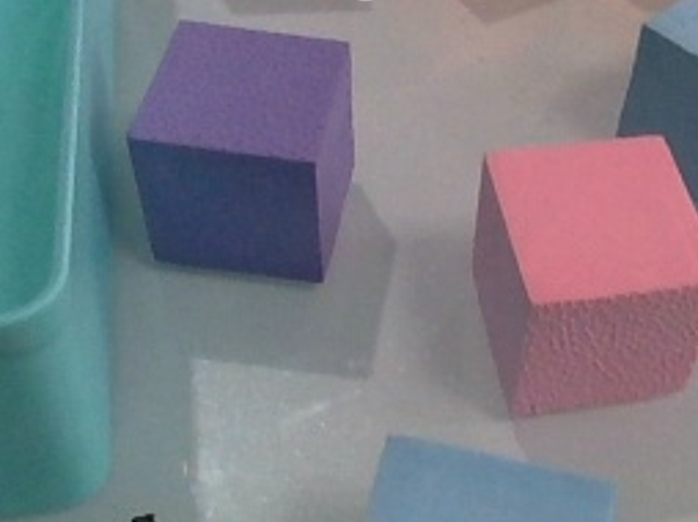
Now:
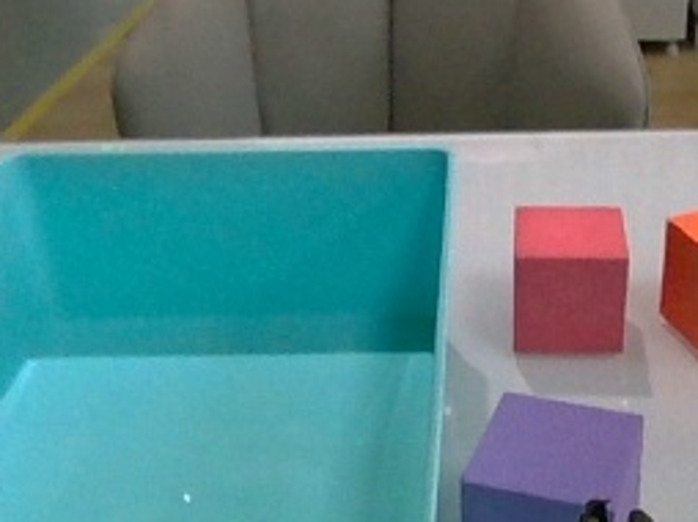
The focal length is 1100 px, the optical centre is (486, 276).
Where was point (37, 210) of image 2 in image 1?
out of view
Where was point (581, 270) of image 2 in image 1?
out of view
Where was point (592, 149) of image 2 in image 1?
out of view
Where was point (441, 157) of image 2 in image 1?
out of view
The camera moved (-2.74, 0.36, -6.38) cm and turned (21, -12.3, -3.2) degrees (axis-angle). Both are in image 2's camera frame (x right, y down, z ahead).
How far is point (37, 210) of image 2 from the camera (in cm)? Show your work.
In image 1: out of view, so can't triangulate
Depth ≈ 59.0 cm
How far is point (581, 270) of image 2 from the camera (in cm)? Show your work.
In image 1: out of view, so can't triangulate
Depth ≈ 56.0 cm
